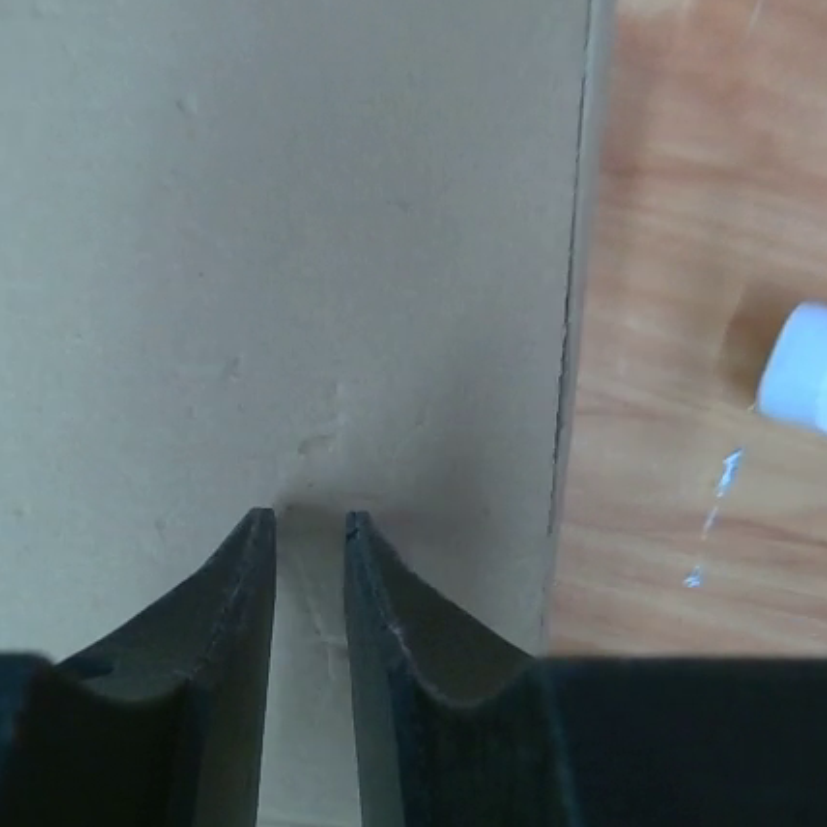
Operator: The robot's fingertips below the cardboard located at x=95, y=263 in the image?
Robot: Yes.
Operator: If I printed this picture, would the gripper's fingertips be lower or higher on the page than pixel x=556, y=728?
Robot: In the picture, the gripper's fingertips appear higher than pixel x=556, y=728.
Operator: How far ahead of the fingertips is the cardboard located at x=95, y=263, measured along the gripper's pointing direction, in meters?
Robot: 0.043 m in the pointing direction.
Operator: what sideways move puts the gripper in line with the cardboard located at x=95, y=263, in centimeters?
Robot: It comes to 3.9 cm left.
